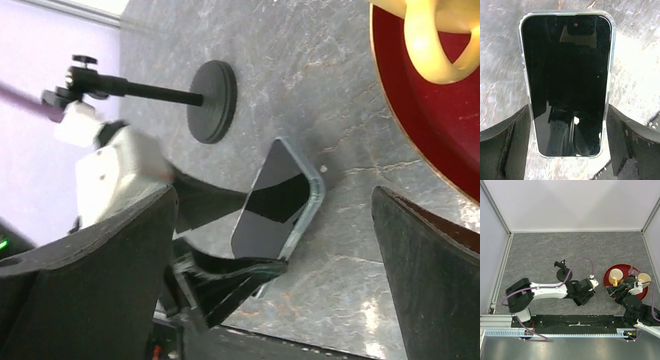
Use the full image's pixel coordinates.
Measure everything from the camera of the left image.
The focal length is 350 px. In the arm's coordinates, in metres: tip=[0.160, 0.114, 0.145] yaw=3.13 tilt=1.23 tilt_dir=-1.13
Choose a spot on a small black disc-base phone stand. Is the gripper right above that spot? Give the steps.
Small black disc-base phone stand: at (212, 100)
Going straight down, the gripper lands at: (434, 194)
Offset right in the image ≈ -0.268 m
Offset up in the image ≈ 0.122 m
Image right, in the arm's axes = (cos(yaw), sin(yaw)) = (cos(3.13), sin(3.13)) = (-1.000, 0.012)
Image up, in the arm's axes = (-sin(yaw), cos(yaw)) = (-0.012, -1.000)
Move = offset right * image right + offset up * image up = -0.268 * (-1.000, 0.012) + 0.122 * (-0.012, -1.000) = (0.267, -0.125) m
Goal = tip + move = (0.160, 0.114) + (0.267, -0.125) = (0.427, -0.011) m
Length of the move = sqrt(0.267^2 + (-0.125)^2) = 0.295 m
Lined up (within 0.02 m)? 0.295 >= 0.02, so no
